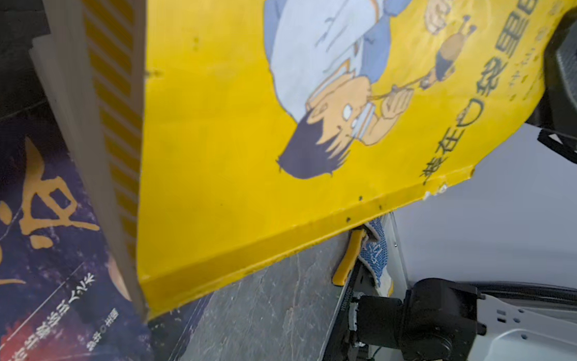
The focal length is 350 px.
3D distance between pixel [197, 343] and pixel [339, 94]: 8.4 inches
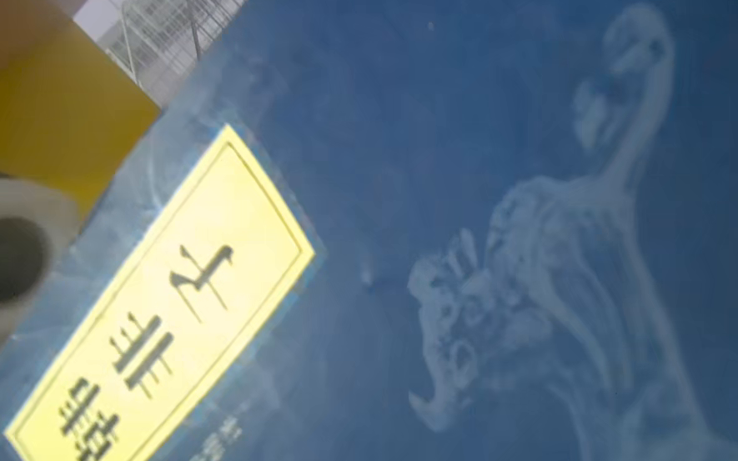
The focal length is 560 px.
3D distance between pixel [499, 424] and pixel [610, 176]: 1.4 inches
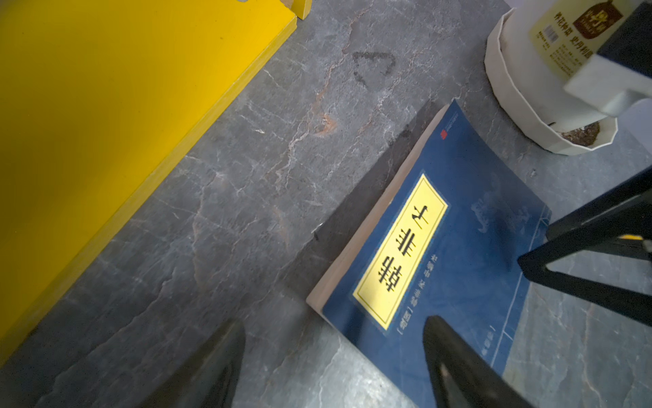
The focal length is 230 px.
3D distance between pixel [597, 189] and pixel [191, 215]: 14.6 inches
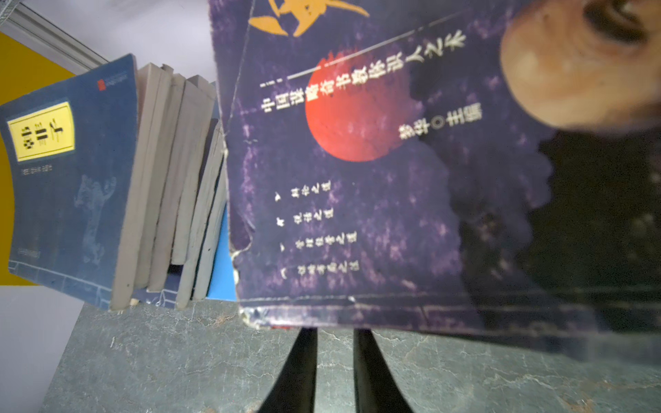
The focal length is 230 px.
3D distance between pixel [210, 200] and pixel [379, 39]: 6.0 inches
